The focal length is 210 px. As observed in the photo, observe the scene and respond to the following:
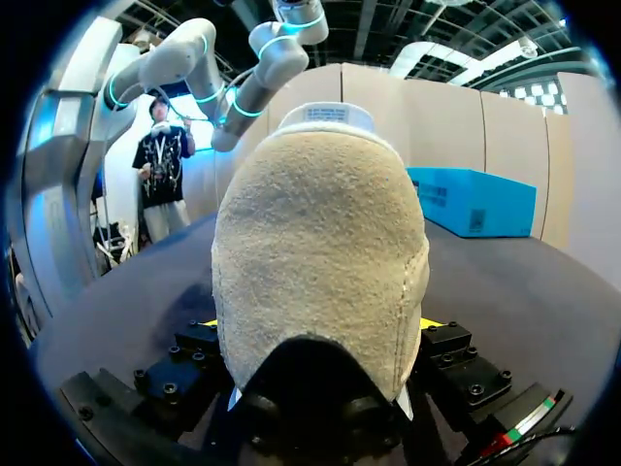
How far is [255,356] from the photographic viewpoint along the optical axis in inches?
2.05

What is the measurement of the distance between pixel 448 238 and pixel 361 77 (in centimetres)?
171.0

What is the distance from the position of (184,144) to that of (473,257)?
175.7 centimetres

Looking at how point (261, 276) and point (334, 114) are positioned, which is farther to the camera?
point (334, 114)

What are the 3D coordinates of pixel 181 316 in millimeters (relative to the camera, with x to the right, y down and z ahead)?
(-130, 70, 144)

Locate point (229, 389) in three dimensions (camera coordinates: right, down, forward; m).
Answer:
(-0.039, 0.063, 0.061)

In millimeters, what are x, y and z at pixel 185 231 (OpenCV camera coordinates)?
(-324, -17, 400)

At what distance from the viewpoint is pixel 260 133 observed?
175.8cm

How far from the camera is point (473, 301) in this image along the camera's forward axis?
0.161m

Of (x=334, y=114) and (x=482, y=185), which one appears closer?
(x=334, y=114)

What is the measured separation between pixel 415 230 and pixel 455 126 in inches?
81.81

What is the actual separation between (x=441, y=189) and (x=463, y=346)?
0.450 metres

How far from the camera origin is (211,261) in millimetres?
258

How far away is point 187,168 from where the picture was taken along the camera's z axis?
172.2 cm

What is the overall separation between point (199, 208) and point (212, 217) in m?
1.739

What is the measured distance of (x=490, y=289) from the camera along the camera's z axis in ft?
0.571

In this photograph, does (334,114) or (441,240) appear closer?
(334,114)

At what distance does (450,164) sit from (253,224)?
2022 millimetres

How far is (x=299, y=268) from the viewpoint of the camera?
54mm

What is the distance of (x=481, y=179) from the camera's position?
308 millimetres

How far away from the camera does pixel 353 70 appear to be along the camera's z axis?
4.276ft

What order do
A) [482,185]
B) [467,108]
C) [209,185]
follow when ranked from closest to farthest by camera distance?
[482,185]
[467,108]
[209,185]

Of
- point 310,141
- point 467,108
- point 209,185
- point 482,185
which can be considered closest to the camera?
point 310,141
